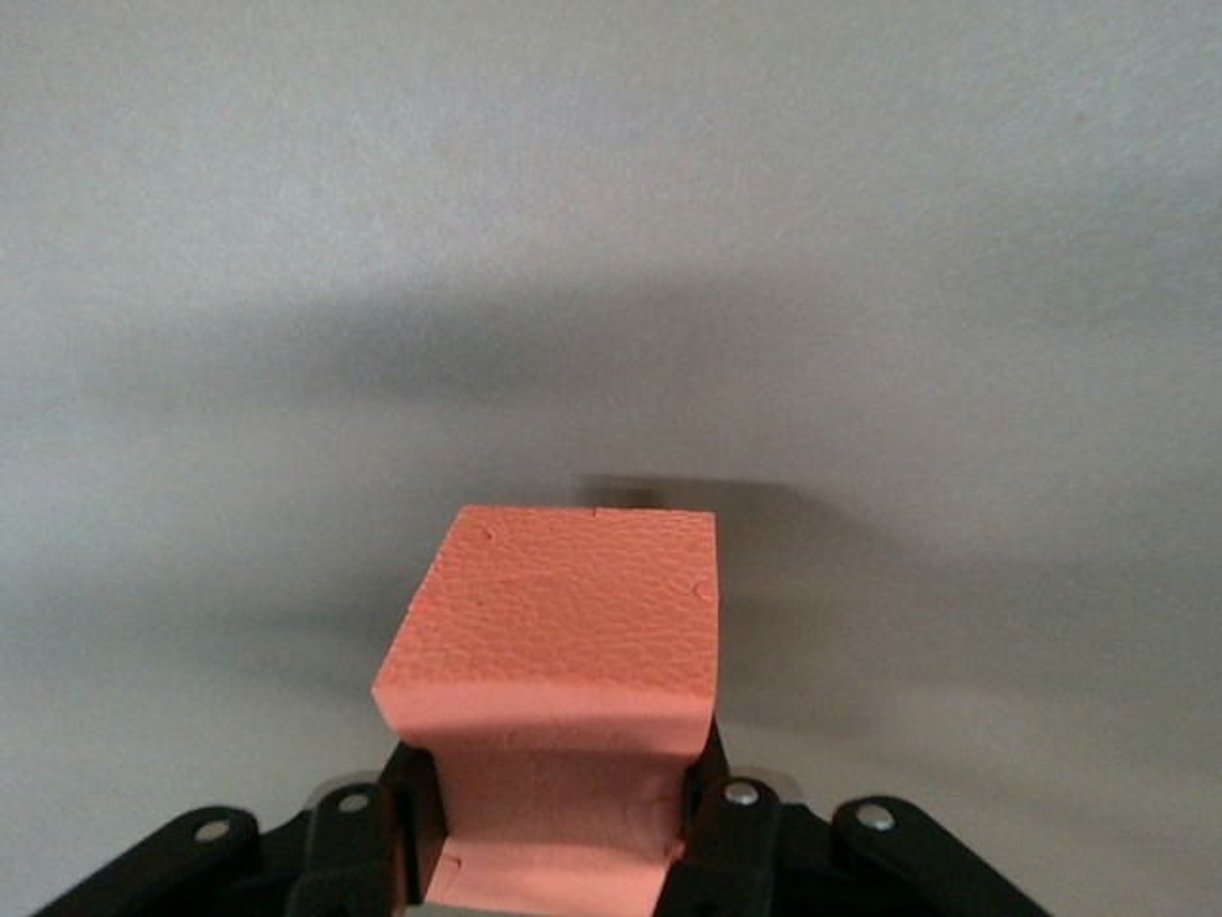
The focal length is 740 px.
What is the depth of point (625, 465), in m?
0.21
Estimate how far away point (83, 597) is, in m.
0.28
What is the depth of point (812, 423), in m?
0.19
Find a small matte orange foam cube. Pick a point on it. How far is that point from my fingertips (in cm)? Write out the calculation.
Where the fingertips would meet: pixel (567, 730), depth ≈ 16.4 cm
Small matte orange foam cube: pixel (548, 667), depth ≈ 12.3 cm
Ahead = object depth - fingertip depth = 12.3 - 16.4 = -4.1 cm
Right of the fingertips ≈ 0.0 cm
Down from the fingertips ≈ -2.6 cm
Distance = √(ahead² + right² + down²) = √((-4.1)² + 0.0² + (-2.6)²) = 4.9 cm
